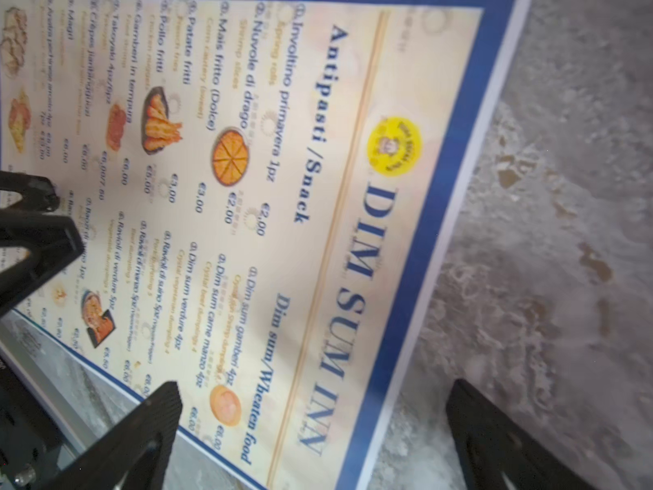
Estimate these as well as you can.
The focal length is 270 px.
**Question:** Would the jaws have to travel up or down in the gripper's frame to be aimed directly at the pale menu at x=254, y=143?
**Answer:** up

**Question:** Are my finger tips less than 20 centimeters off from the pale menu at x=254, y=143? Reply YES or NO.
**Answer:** YES

